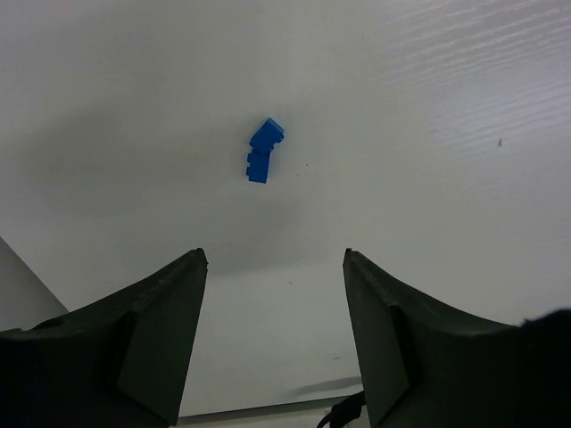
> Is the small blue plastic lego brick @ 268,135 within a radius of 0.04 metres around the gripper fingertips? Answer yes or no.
No
